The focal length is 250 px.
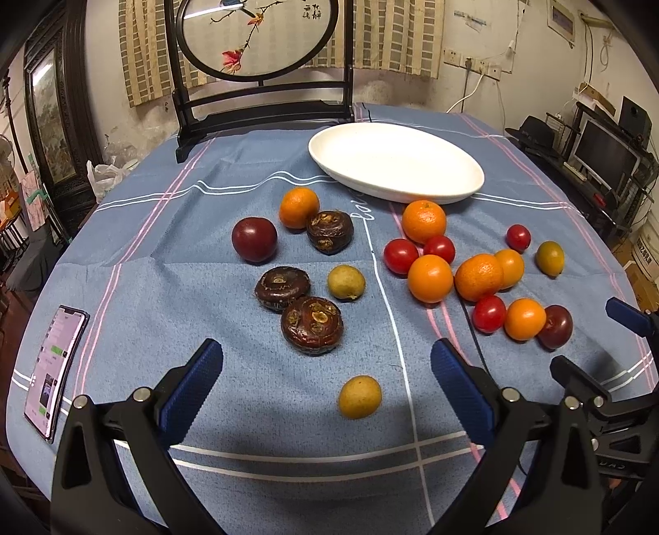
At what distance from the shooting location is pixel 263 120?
43.2cm

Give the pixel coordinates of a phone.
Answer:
(54, 366)

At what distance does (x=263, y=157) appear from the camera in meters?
0.373

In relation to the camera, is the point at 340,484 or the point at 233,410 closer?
the point at 340,484

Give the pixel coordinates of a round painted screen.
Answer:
[255,45]

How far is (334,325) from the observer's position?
164 mm

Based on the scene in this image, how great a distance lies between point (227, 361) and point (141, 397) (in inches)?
4.11

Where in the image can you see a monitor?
[606, 154]

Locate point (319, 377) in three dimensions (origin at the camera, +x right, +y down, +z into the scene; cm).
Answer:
(-0.4, 7.1, 15.7)

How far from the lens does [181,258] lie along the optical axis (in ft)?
0.727

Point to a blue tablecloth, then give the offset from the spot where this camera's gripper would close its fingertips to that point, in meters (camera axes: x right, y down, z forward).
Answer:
[165,255], offset (-0.163, -0.050, 0.090)

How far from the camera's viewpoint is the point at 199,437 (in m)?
0.124

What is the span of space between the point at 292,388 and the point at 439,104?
1.319 m

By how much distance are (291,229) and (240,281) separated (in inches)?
3.14

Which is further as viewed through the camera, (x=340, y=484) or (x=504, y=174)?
(x=504, y=174)

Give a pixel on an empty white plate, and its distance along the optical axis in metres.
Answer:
(396, 163), 0.348 metres

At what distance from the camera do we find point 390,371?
0.514 feet

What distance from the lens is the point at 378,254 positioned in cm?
23.0

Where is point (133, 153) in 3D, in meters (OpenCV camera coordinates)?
(-1.082, -0.661, 1.006)

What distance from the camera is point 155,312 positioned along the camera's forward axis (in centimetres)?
18.2

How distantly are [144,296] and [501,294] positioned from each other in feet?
1.093

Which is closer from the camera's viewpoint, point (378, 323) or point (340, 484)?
point (340, 484)
